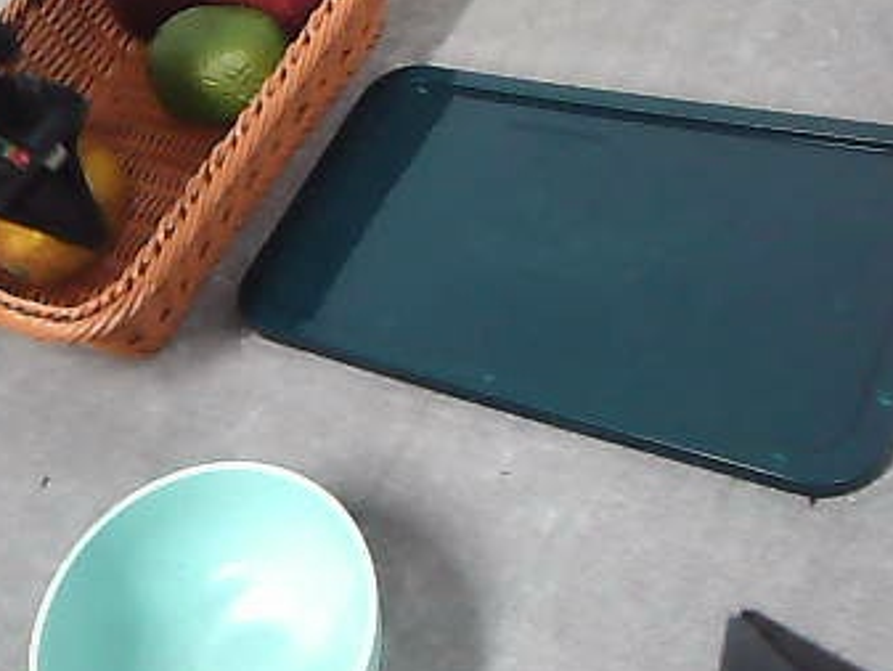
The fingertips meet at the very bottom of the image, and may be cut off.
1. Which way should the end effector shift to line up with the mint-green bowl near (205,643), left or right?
Looks like left.
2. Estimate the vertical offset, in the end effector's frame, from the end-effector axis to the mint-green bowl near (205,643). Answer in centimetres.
The up/down move of the end effector in its own frame that lines it up with the mint-green bowl near (205,643) is 17.8 centimetres down.
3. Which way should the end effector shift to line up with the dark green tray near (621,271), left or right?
Looks like right.
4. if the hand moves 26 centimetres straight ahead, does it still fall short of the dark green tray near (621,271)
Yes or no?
Yes
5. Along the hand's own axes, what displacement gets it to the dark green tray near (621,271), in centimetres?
Move the gripper 13.3 centimetres to the right, 6.4 centimetres down and 34.8 centimetres forward.
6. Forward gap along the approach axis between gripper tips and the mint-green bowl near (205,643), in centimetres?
26.2 centimetres.
